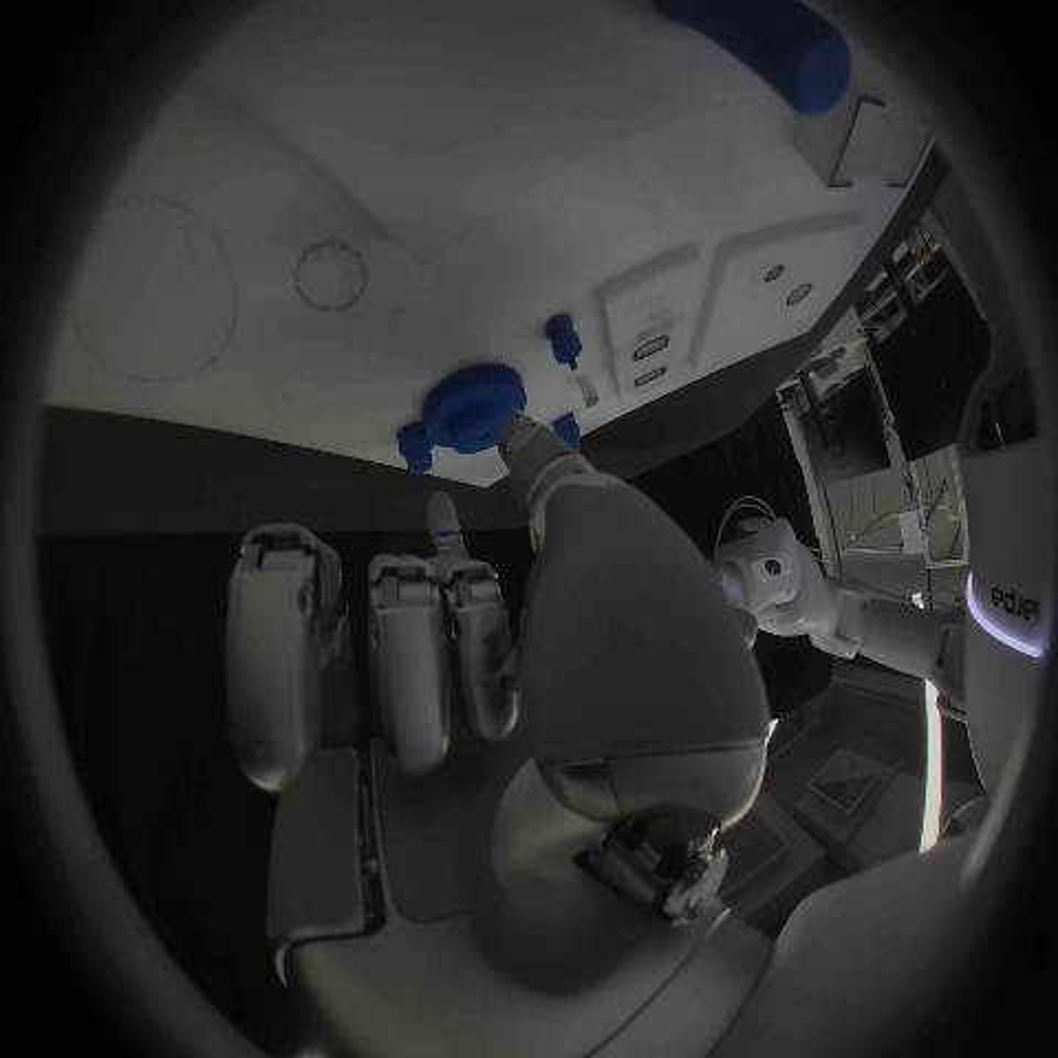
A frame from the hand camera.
Width across the small blue gear at (463, 413), please.
58 mm
From this vantage point, how far off is the small blue gear at (463, 413)?
154 mm
